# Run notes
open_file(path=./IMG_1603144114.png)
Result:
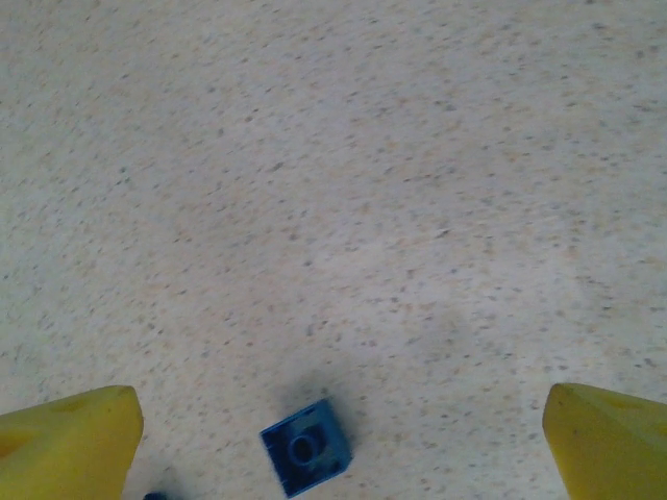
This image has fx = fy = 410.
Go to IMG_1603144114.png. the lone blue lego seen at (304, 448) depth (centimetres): 19.1
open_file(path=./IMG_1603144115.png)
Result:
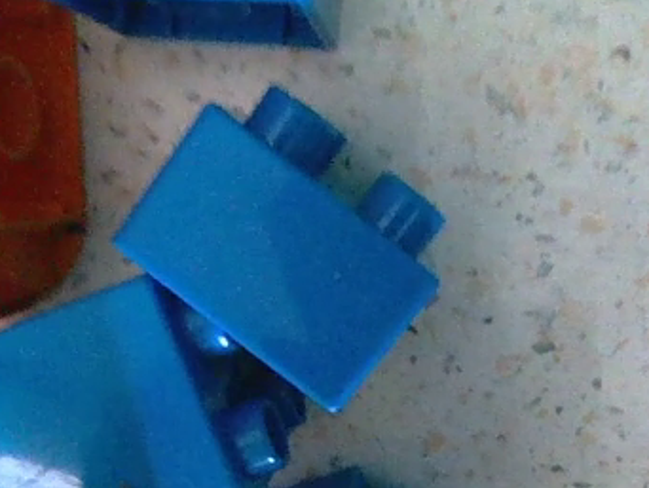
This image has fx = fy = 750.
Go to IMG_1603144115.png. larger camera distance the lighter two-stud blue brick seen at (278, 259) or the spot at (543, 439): spot at (543, 439)
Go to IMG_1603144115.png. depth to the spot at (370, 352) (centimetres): 8.0
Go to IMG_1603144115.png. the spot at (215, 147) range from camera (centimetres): 8.0
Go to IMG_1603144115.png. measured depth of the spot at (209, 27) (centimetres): 10.4
